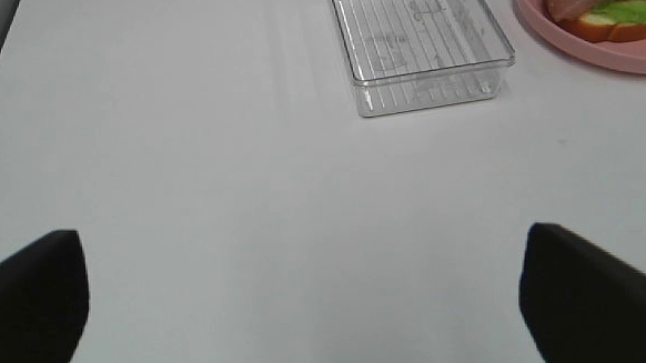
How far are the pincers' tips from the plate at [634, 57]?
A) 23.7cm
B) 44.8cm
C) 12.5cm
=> B) 44.8cm
